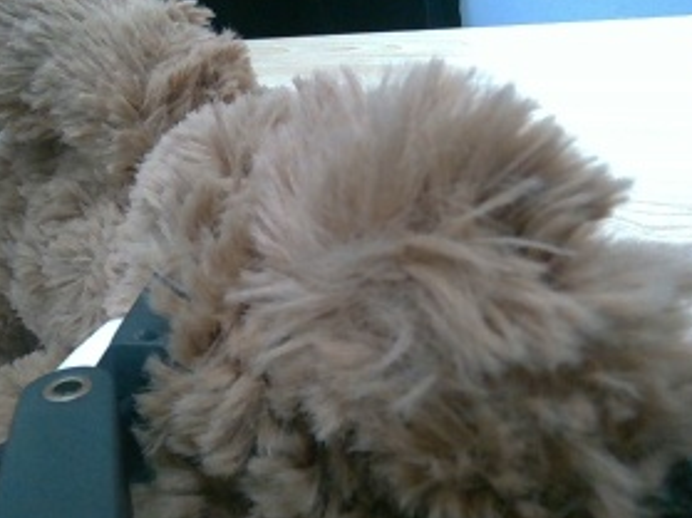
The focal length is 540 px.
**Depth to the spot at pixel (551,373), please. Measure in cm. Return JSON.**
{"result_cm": 6.5}

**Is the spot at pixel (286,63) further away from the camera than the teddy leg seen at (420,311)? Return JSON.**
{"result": true}

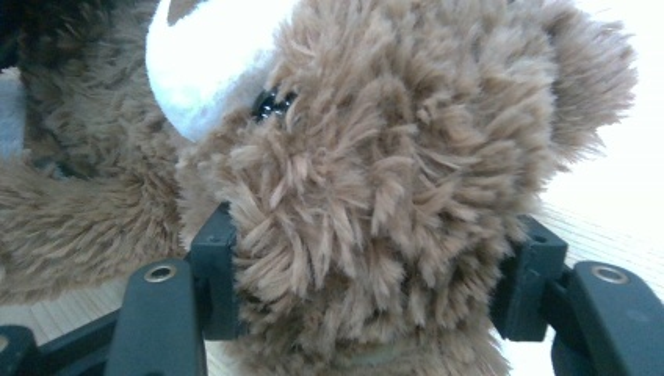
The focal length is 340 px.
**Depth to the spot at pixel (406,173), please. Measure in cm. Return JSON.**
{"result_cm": 6.6}

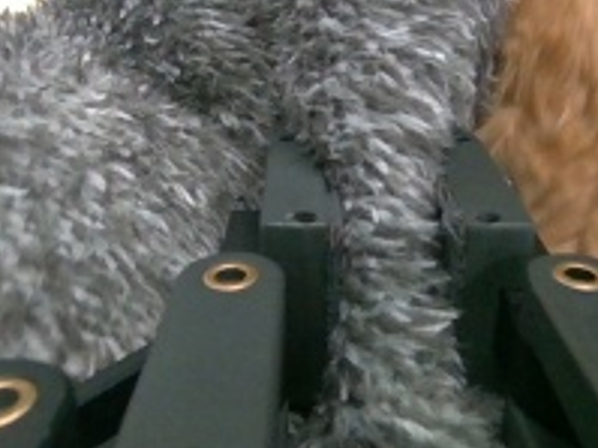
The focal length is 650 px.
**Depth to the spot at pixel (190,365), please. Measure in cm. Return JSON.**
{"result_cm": 6.3}

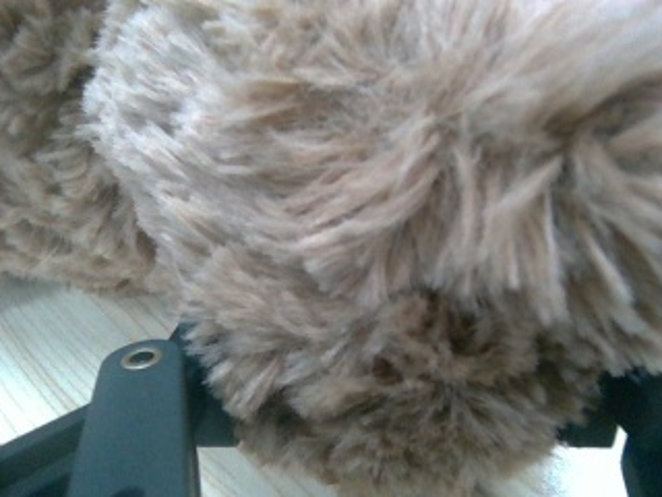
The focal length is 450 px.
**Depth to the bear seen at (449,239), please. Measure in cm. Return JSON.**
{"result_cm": 5.9}

